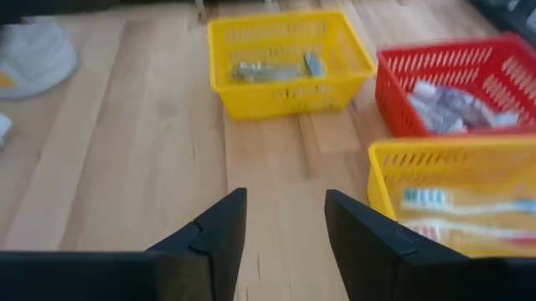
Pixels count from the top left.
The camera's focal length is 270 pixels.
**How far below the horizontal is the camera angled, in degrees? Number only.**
56

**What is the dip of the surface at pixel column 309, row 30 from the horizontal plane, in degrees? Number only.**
76

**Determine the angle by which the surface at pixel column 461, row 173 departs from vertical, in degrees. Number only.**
13

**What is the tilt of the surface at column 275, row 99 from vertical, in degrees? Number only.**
7

